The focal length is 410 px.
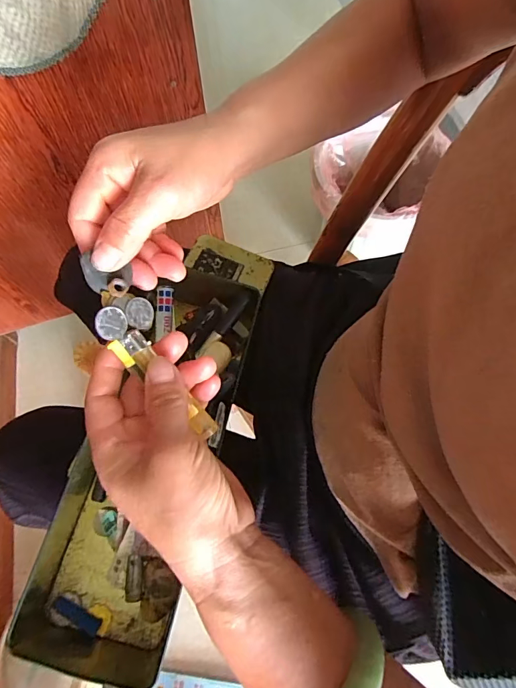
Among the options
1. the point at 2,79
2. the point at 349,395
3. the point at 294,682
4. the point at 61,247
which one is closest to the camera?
the point at 294,682

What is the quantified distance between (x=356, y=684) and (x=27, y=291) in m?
0.752

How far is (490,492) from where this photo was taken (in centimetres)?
18.1

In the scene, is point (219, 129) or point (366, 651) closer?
point (366, 651)

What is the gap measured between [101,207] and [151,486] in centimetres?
15.2

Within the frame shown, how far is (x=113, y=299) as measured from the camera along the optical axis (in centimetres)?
22.8

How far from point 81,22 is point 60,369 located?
2.316 ft

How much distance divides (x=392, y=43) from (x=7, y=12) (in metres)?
0.346

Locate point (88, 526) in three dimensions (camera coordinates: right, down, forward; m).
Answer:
(-0.138, 0.146, 0.333)

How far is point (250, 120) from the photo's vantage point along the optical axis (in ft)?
0.761

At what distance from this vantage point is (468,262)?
200 mm

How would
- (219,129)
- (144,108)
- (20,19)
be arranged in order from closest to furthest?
(219,129), (20,19), (144,108)

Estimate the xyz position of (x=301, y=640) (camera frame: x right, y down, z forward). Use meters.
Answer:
(0.019, 0.131, 0.192)

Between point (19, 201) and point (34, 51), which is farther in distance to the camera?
point (19, 201)

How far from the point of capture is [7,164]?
0.496 metres

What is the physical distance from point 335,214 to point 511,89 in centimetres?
29.9

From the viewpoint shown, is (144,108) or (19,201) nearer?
(144,108)

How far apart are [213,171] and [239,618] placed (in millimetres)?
223

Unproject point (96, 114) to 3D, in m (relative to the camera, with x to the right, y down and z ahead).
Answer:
(-0.198, -0.283, 0.475)

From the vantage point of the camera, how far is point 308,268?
492mm

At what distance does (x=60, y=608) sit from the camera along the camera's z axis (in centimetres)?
31.3

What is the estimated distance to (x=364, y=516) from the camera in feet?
0.996

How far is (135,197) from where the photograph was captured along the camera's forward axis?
20.9 cm
